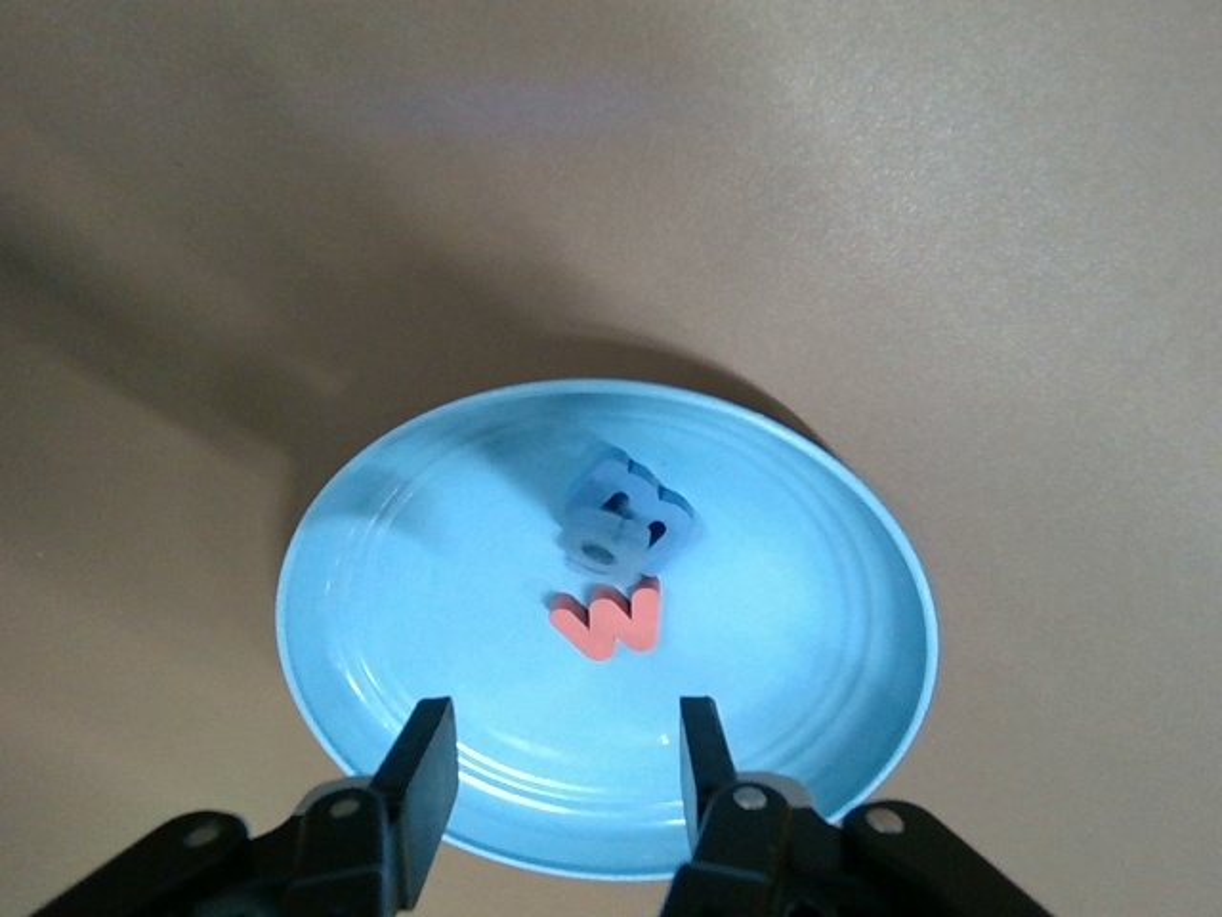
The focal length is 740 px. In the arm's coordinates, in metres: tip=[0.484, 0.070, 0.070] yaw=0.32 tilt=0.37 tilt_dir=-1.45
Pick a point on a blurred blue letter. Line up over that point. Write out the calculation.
Blurred blue letter: pixel (623, 512)
Where the gripper would land: (593, 559)
Error right in the image ≈ 0.010 m
Error up in the image ≈ 0.017 m
Image right, in the arm's axes = (cos(yaw), sin(yaw)) = (cos(0.32), sin(0.32)) = (0.949, 0.315)
Image up, in the arm's axes = (-sin(yaw), cos(yaw)) = (-0.315, 0.949)
Move = error right × image right + error up × image up = 0.010 × (0.949, 0.315) + 0.017 × (-0.315, 0.949) = (0.004, 0.019) m
Target = tip + move = (0.484, 0.070) + (0.004, 0.019) = (0.488, 0.089) m
Length of the move = √(0.004² + 0.019²) = 0.019 m
Lined up before moving (within 0.02 m)? 0.019 < 0.02, so yes
